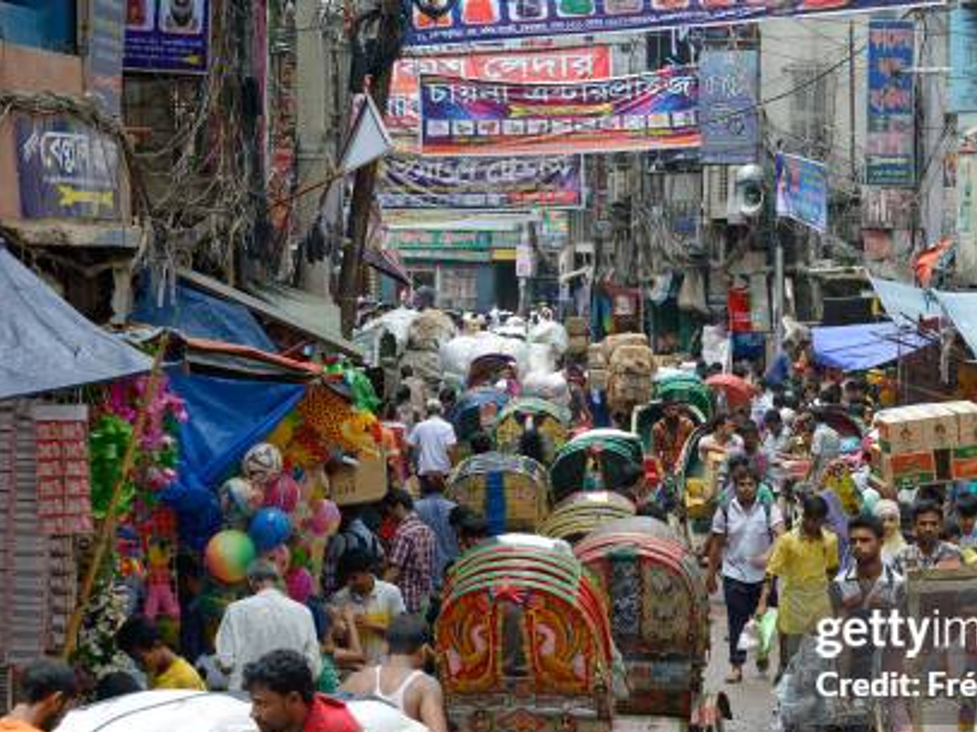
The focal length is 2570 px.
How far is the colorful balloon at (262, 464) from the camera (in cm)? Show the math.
Edge pixels: (262, 441), (262, 486)
Real span ≈ 26.1 cm
Span in the image = 486 − 441 = 45 px
Distance from the camera = focal length × real span / span in the image = 2570 × 26.1 / 45 = 1490.6 cm
